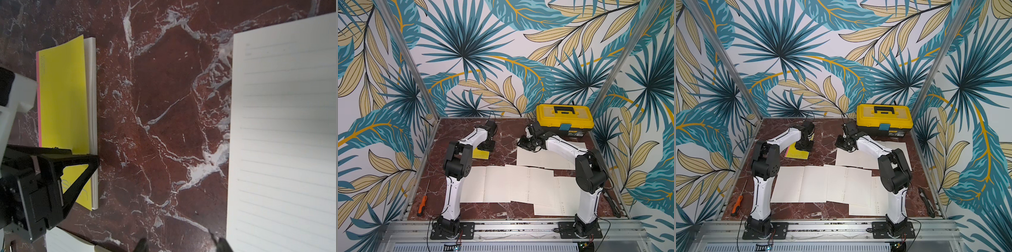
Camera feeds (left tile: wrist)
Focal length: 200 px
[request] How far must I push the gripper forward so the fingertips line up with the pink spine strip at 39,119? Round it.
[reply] About 0.26 metres along the axis.
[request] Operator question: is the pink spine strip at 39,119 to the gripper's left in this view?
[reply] Yep
